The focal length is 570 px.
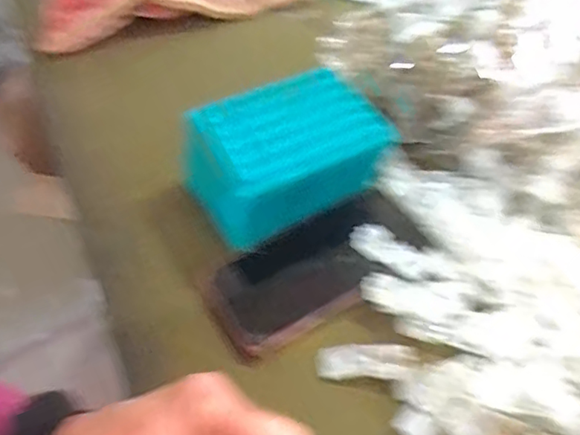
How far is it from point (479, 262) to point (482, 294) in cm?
2.3

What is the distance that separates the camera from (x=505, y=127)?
0.427 meters

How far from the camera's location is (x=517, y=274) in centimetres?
38.5

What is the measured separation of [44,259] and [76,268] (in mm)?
85

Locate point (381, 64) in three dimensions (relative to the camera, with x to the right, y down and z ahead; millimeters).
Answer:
(81, -137, 508)

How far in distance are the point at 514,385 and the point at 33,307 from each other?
43.66 inches

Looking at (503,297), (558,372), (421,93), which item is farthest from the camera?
(421,93)

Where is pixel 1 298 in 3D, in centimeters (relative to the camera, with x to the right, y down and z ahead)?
(-62.3, 17.5, 124.8)

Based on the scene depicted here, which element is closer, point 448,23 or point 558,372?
point 558,372

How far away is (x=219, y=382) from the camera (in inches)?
10.50

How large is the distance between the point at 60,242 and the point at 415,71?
92.4 centimetres

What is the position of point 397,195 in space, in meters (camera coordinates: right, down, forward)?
(0.088, -0.018, 0.466)

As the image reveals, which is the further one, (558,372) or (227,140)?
(227,140)

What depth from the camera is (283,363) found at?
1.247 feet

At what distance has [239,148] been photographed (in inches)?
16.13

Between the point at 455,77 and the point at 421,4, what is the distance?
0.272 ft

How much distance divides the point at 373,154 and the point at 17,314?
3.451ft

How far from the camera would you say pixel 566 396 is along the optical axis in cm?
34.3

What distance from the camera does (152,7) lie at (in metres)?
0.619

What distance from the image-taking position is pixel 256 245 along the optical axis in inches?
16.85

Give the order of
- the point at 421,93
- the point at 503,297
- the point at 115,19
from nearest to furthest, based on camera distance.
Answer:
the point at 503,297 → the point at 421,93 → the point at 115,19

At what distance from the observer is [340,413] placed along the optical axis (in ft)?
1.194

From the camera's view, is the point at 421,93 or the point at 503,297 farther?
the point at 421,93
